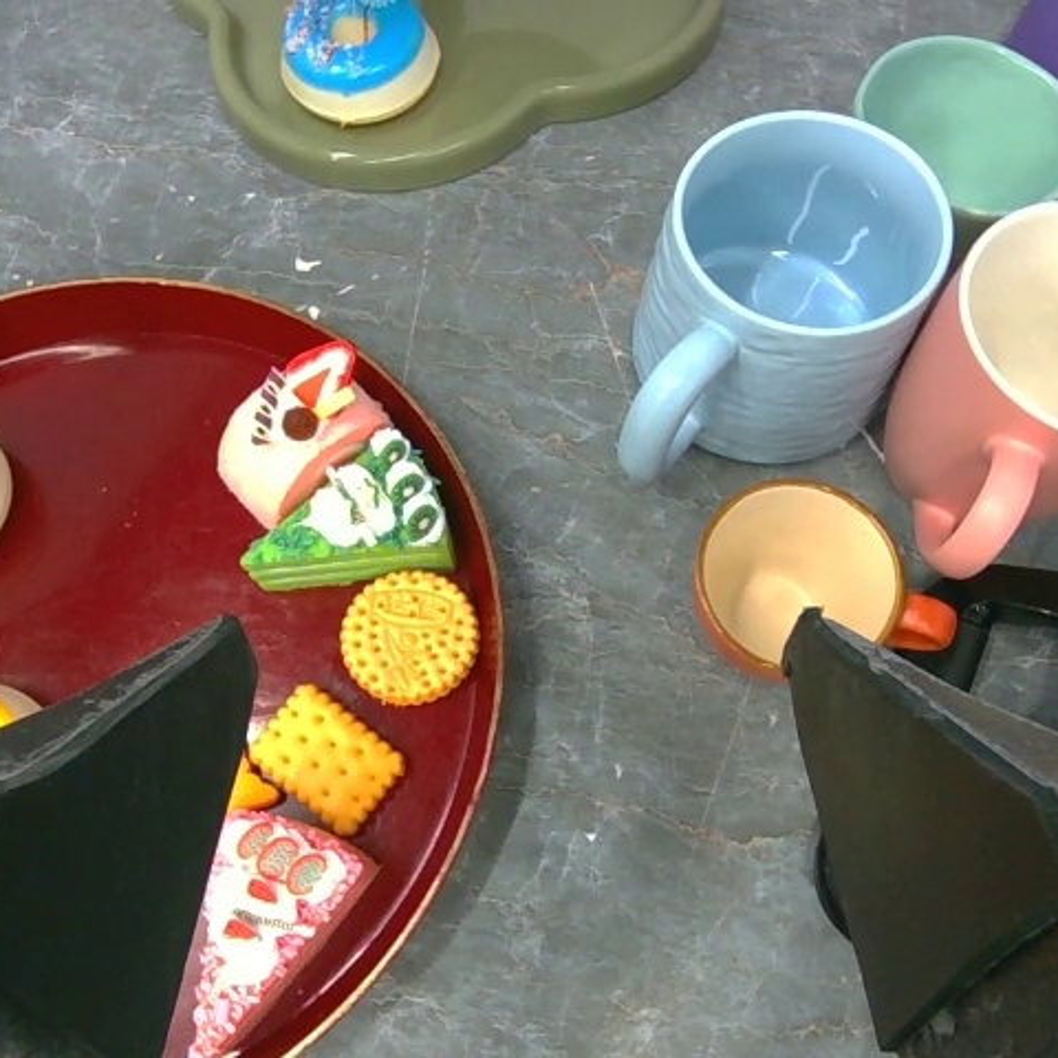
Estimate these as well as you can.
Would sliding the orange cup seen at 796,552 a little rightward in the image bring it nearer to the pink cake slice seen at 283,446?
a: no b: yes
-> a
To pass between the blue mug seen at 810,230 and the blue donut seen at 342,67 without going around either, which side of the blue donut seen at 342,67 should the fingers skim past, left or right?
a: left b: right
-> b
